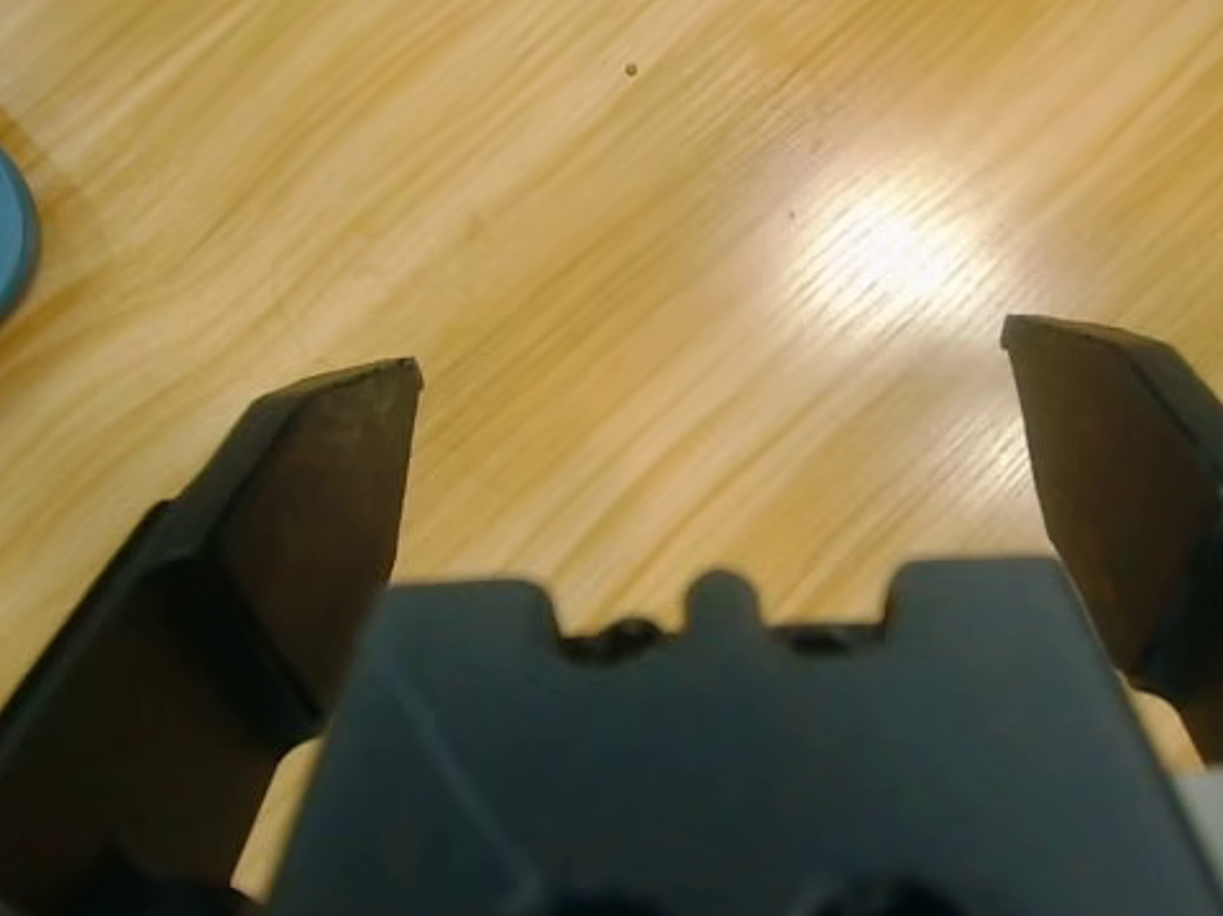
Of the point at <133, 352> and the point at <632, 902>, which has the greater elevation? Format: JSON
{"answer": "point at <632, 902>"}
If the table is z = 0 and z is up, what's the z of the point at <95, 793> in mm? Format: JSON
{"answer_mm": 179}
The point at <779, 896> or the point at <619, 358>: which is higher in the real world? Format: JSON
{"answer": "point at <779, 896>"}
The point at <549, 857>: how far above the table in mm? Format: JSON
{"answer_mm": 205}
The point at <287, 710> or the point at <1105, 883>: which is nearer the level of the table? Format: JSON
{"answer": "point at <287, 710>"}
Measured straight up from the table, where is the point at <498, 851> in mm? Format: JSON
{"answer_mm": 204}
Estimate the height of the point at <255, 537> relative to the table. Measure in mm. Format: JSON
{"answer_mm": 162}
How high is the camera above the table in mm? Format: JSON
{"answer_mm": 247}
